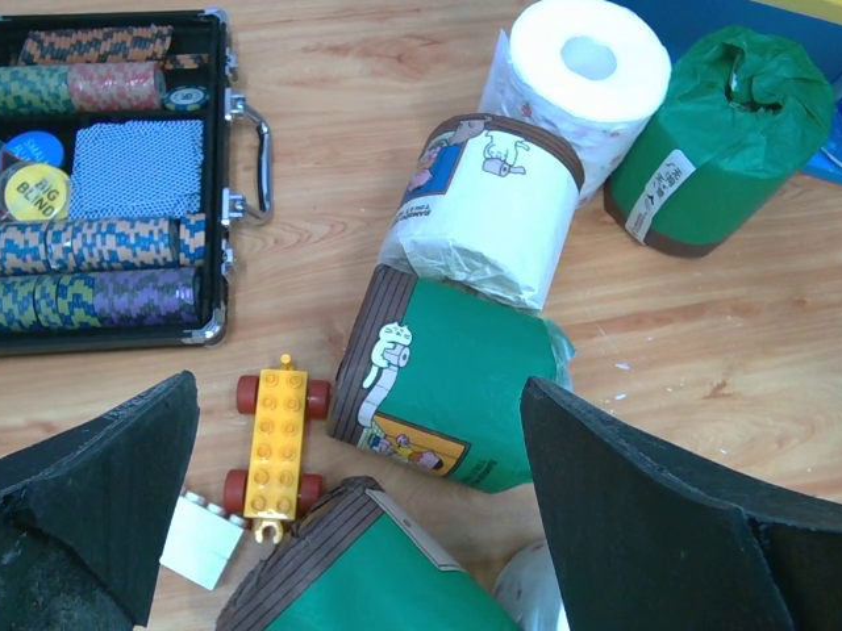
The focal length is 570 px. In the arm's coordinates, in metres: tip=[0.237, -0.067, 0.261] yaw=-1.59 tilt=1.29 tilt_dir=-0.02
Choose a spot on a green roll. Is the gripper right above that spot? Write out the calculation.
Green roll: pixel (738, 125)
Spot straight below the gripper: (356, 475)
Gap right in the image ≈ 0.238 m
Gap up in the image ≈ 0.209 m
Image right, in the arm's axes = (cos(yaw), sin(yaw)) = (cos(-1.59), sin(-1.59)) = (-0.019, -1.000)
Image up, in the arm's axes = (-sin(yaw), cos(yaw)) = (1.000, -0.019)
Move = gap right × image right + gap up × image up = 0.238 × (-0.019, -1.000) + 0.209 × (1.000, -0.019) = (0.204, -0.242) m
New position = tip + move = (0.237, -0.067) + (0.204, -0.242) = (0.441, -0.309) m
Length of the move = √(0.204² + (-0.242)²) = 0.317 m
Lined up (within 0.02 m)? 0.317 ≥ 0.02, so no
